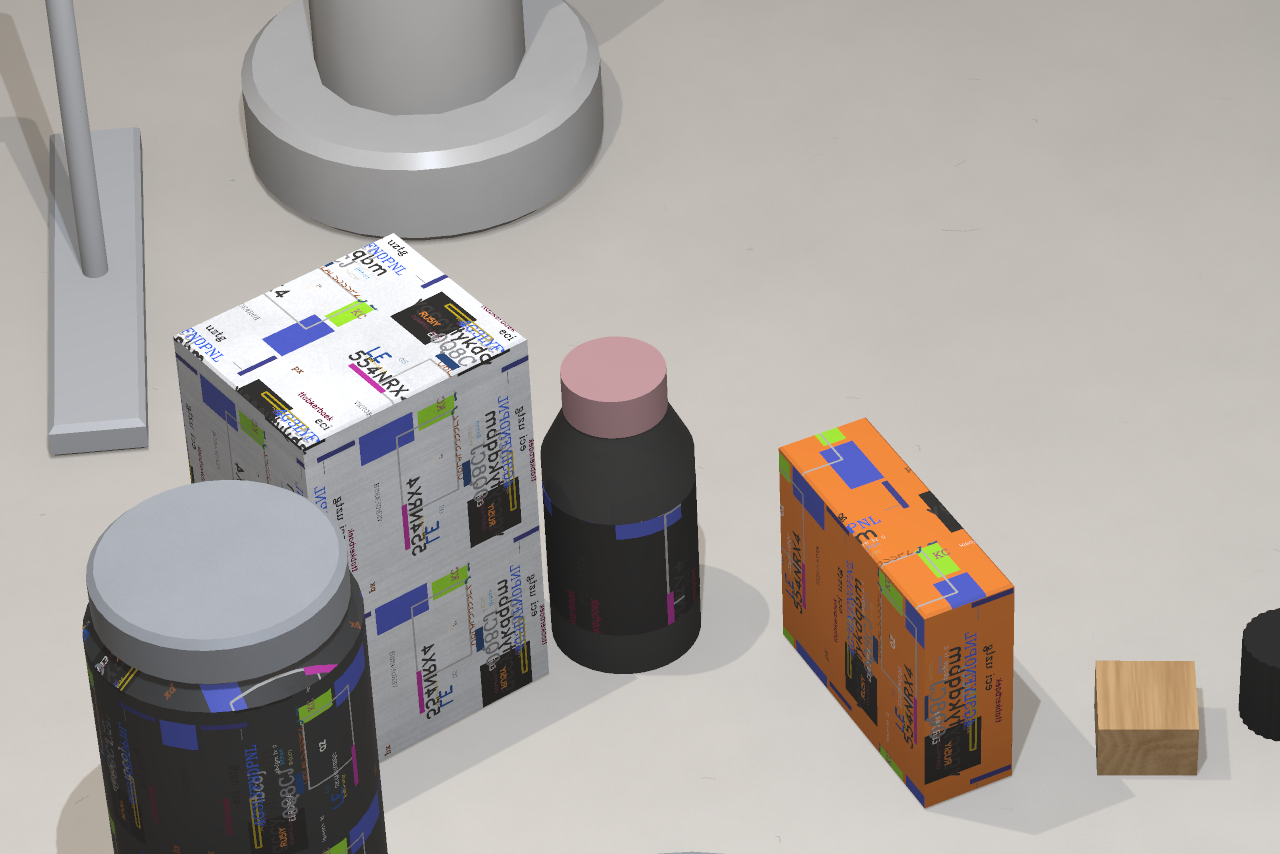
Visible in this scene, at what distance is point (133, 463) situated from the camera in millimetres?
1487

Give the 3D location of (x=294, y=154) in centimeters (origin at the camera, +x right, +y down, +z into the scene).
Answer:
(-11.2, -8.8, 156.3)

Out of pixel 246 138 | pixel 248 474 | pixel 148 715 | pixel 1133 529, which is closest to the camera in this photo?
pixel 148 715

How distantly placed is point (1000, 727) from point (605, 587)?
0.122 m

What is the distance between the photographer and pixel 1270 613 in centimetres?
137.1

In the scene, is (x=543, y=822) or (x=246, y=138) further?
(x=246, y=138)

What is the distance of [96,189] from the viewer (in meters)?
1.524

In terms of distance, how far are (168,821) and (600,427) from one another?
190mm

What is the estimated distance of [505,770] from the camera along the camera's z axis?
1372mm

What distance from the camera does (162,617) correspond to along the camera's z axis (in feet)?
3.955

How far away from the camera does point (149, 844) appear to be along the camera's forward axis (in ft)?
4.088

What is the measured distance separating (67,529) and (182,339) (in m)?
0.151

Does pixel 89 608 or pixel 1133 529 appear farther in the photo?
pixel 1133 529

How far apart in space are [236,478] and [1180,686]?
272 mm

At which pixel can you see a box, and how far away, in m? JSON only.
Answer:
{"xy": [897, 611], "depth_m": 1.325}

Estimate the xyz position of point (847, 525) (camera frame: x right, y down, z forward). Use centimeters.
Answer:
(5.8, 2.7, 134.0)

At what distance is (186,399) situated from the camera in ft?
4.408

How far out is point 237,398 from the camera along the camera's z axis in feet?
4.312
